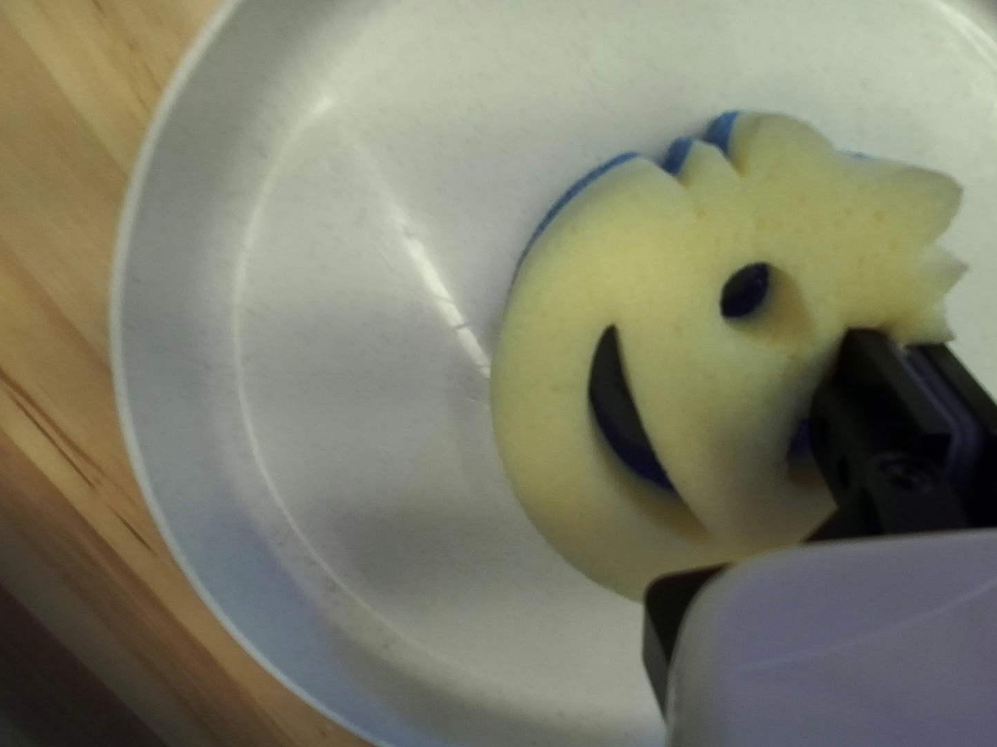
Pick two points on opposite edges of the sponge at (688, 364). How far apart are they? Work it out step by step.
Real span: about 10.3 cm
Edges: (560, 554), (836, 149)
Apparent span = sqrt((836 - 560)^2 + (554 - 149)^2) = 490 px
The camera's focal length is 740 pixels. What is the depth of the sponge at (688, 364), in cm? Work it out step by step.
Depth = focal length * real span / apparent span = 740 * 10.3 / 490 = 15.6 cm
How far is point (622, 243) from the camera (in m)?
0.15
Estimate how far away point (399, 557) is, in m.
0.21
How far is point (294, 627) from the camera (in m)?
0.20
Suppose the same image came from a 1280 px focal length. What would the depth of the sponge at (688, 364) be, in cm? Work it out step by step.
Depth = focal length * real span / apparent span = 1280 * 10.3 / 490 = 26.9 cm
